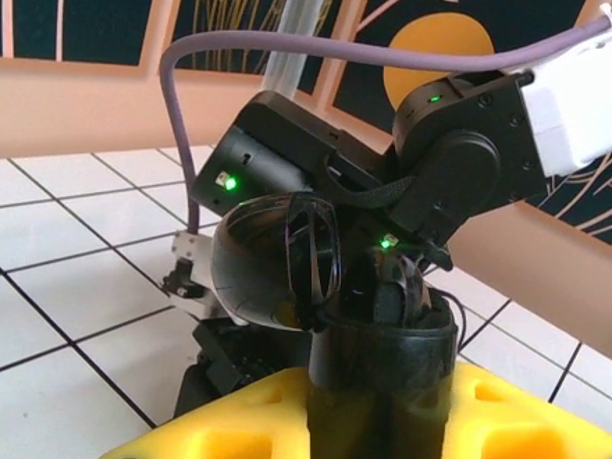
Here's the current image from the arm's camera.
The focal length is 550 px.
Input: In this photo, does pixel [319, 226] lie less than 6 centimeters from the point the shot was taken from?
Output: No.
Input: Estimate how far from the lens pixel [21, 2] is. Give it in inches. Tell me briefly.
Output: Measured from the camera, pixel [21, 2] is 22.8 inches away.
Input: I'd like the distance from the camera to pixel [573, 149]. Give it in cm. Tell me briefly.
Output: Looking through the camera, pixel [573, 149] is about 24.5 centimeters away.
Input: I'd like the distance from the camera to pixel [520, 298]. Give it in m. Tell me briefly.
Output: Pixel [520, 298] has a depth from the camera of 0.773 meters.
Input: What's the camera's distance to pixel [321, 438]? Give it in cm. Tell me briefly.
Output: The camera is separated from pixel [321, 438] by 7.4 centimeters.
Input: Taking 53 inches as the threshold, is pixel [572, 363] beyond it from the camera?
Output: No.
